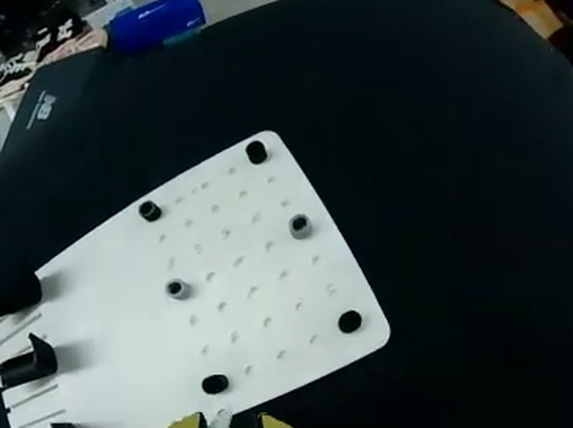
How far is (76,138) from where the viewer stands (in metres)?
0.28

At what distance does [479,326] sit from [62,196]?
338 millimetres

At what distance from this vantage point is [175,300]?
18.7cm

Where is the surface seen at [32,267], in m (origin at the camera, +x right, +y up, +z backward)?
(-0.221, -0.035, -0.225)

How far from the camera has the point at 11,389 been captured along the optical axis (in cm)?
17.2

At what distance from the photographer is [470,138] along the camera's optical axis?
0.22 meters

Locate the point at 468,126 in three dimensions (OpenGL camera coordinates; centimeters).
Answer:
(14.1, 7.5, -22.4)

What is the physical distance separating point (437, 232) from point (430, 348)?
70 mm

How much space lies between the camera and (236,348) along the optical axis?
0.17 m

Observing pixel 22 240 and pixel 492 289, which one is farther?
pixel 22 240

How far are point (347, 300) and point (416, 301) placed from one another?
4.3 cm

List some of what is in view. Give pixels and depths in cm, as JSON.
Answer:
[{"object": "black stands", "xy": [24, 364], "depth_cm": 15.7}]

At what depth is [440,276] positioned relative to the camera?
0.18m

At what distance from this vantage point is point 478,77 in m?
0.24

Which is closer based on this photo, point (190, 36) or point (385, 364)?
point (385, 364)

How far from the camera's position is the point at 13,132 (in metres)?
0.52

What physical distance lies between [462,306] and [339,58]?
21.4 cm

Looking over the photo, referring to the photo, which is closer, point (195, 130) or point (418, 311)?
point (418, 311)
